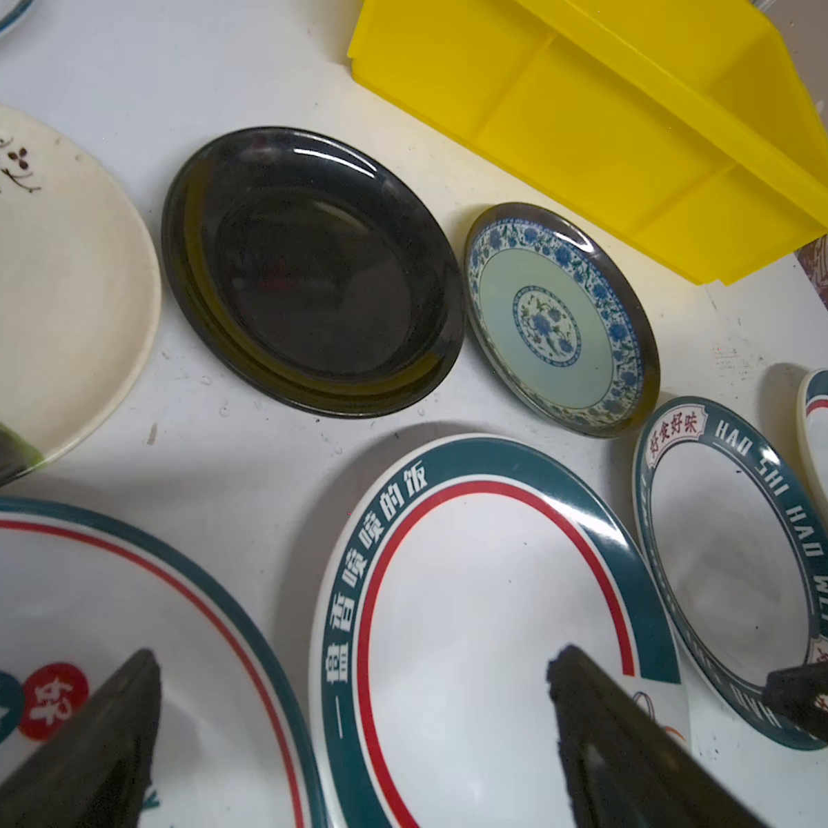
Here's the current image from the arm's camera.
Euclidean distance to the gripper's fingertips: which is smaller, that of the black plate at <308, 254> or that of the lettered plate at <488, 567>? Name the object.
The lettered plate.
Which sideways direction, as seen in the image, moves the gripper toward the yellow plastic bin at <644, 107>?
Right.
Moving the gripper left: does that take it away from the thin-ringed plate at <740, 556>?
Yep.
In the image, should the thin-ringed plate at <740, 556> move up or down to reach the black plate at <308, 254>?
Up.
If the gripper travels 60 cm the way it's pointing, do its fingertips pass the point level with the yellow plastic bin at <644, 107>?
Yep.
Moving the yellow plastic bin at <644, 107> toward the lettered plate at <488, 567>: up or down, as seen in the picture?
Down.
